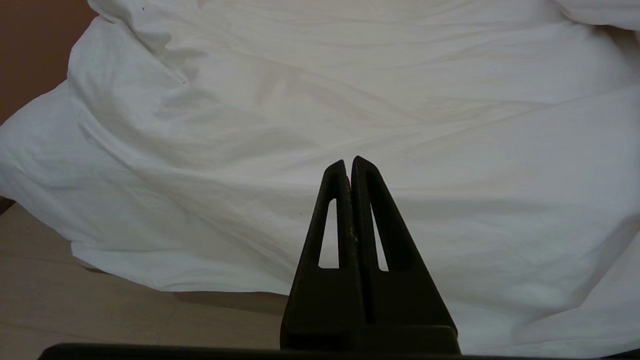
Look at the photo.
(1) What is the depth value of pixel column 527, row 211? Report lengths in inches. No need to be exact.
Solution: ~12 in.
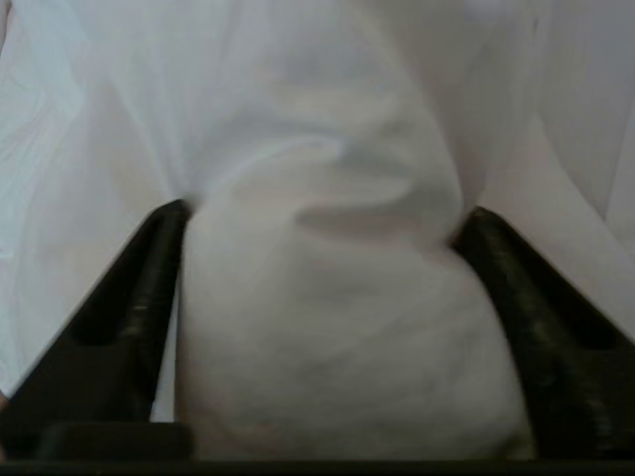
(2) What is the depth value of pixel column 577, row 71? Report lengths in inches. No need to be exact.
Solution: ~6 in.
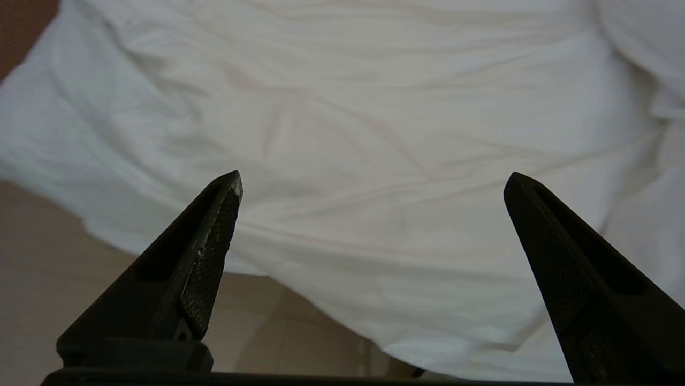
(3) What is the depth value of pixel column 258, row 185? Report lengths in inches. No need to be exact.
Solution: ~16 in.
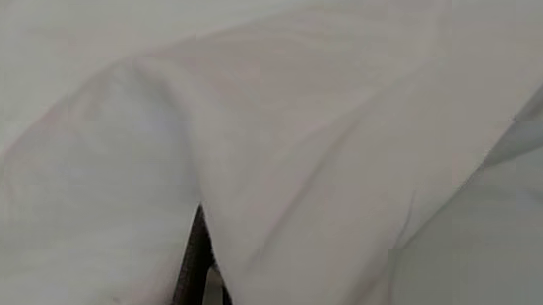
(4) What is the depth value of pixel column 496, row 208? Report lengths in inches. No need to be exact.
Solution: ~15 in.
